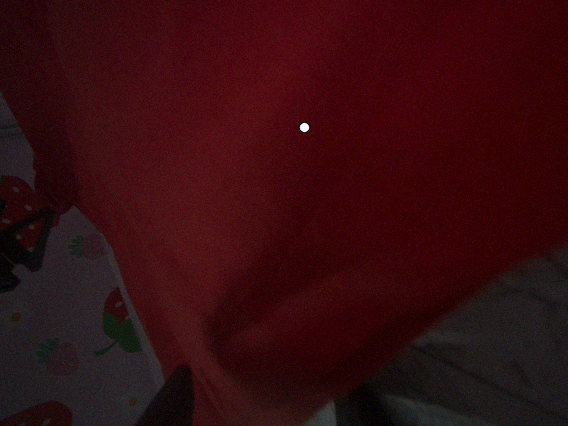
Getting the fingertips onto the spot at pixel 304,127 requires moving 0.8 cm to the right, 7.3 cm up and 0.4 cm forward.
